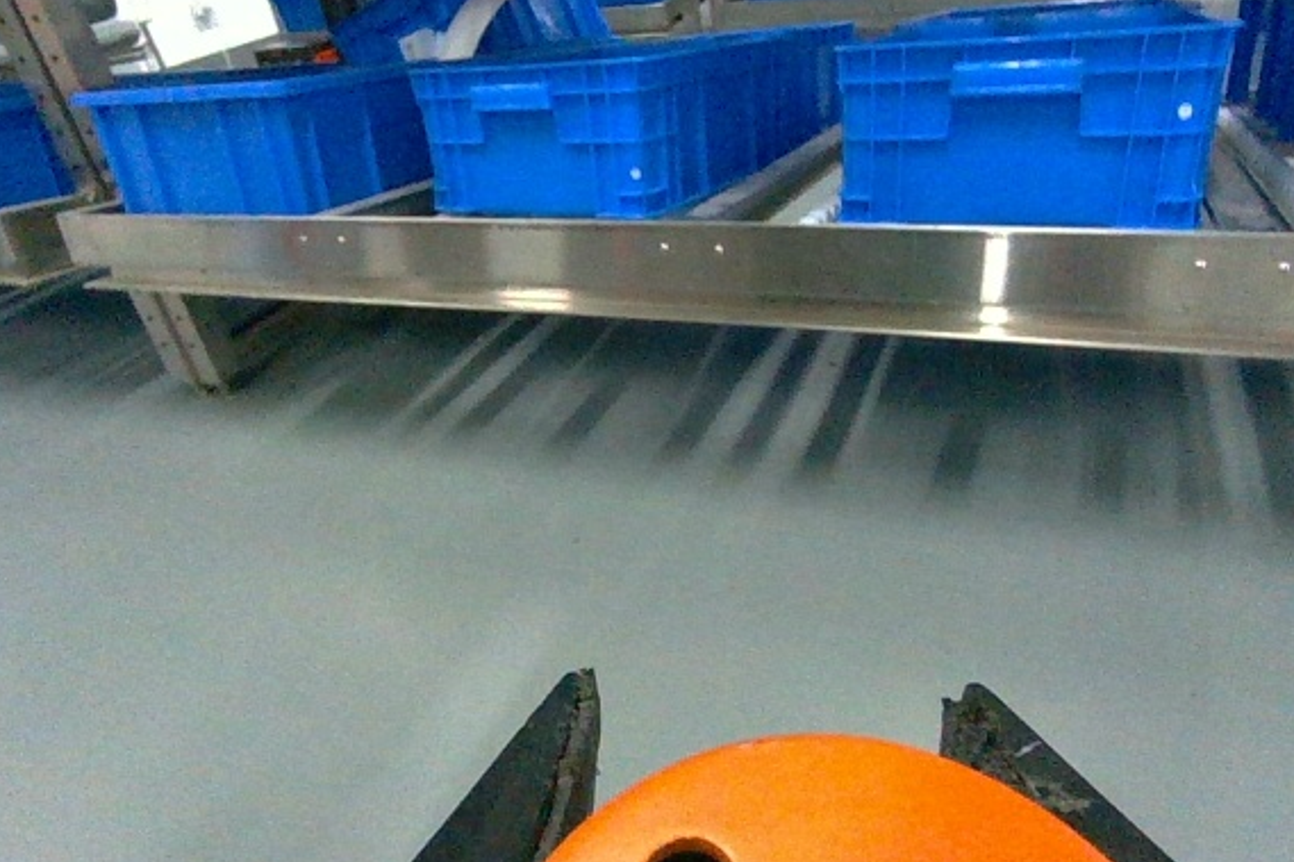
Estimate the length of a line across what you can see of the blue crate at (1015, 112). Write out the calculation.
True size ≈ 30.6 cm
Endpoints: (844, 112), (1215, 112)
Size in the image = 1215 − 844 = 371 px
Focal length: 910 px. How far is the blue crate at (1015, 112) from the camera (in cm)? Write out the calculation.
Distance from the camera = focal length × true size ÷ size in the image = 910 × 30.6 ÷ 371 = 75.1 cm
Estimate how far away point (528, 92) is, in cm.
100.5
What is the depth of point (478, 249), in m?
1.033
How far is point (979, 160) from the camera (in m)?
0.843
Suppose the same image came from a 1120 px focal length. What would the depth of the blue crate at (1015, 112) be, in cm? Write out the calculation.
Distance from the camera = focal length × true size ÷ size in the image = 1120 × 30.6 ÷ 371 = 92.4 cm
